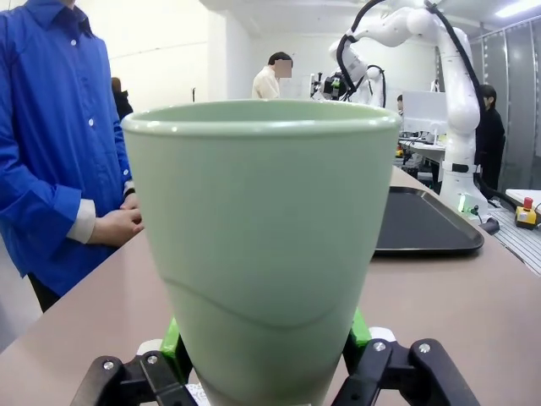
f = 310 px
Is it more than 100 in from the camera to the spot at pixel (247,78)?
Yes.

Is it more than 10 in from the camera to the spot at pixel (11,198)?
Yes.

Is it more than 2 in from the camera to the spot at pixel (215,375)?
Yes.

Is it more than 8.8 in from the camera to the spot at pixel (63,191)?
Yes.

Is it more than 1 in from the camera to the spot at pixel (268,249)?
Yes.

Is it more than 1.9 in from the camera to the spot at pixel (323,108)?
Yes.

